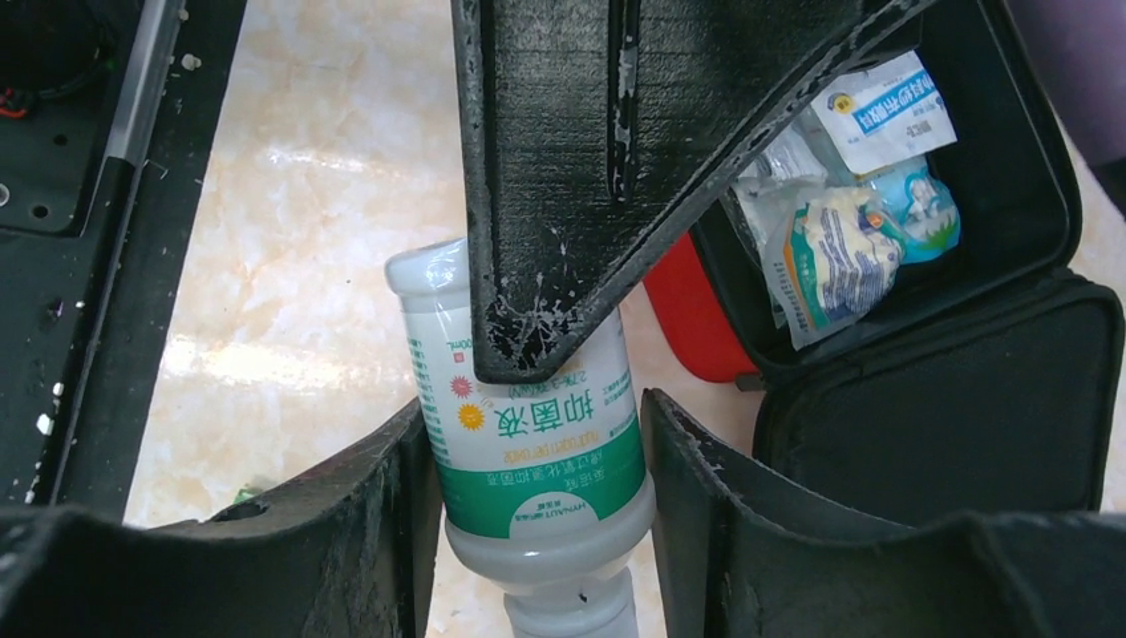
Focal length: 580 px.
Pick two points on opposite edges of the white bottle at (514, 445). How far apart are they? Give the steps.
Physical size ≈ 3.9 cm
Endpoints: (438, 463), (636, 417)
Size in pixels = √((636 − 438)² + (463 − 417)²) = 203 px
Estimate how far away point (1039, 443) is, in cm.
34.3
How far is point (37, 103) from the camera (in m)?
0.30
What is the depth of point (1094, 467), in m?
0.36
